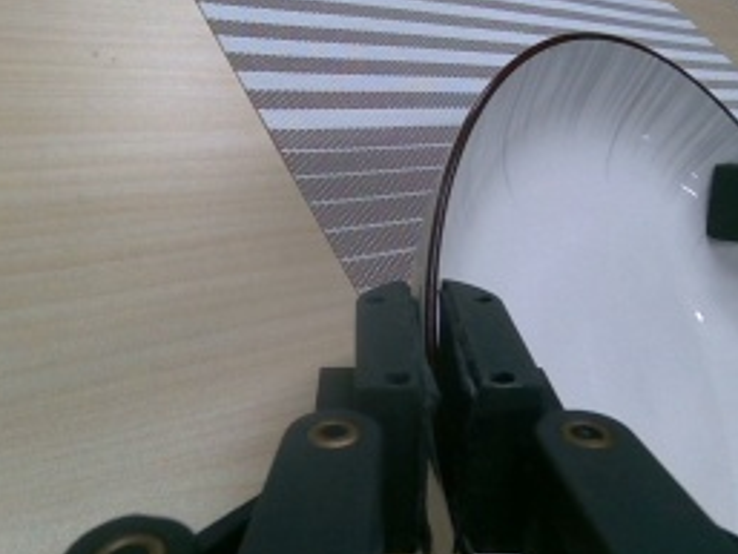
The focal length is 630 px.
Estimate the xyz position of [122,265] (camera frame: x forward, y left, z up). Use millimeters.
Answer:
(177, 70, 3)

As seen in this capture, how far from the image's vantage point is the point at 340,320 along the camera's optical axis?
19.6cm

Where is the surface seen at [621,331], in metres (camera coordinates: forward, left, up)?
(0.192, -0.078, -0.017)

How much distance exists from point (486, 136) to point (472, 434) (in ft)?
0.324

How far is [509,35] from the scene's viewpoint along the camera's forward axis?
14.76 inches

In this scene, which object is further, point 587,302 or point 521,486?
point 587,302

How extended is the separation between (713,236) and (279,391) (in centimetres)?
14.3

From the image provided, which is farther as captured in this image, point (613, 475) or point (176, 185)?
point (176, 185)

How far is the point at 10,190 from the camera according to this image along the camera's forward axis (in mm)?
178

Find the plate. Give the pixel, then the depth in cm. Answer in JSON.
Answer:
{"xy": [650, 308], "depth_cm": 19.6}

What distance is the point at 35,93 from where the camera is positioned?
20.3 cm

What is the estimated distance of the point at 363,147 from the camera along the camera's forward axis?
0.828 feet

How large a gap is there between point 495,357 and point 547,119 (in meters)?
0.107

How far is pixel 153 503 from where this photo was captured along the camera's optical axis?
0.467 ft

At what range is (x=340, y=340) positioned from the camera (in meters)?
0.191

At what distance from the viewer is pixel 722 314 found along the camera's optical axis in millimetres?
204

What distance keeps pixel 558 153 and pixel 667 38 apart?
39.2 centimetres

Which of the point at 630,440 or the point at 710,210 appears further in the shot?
the point at 710,210
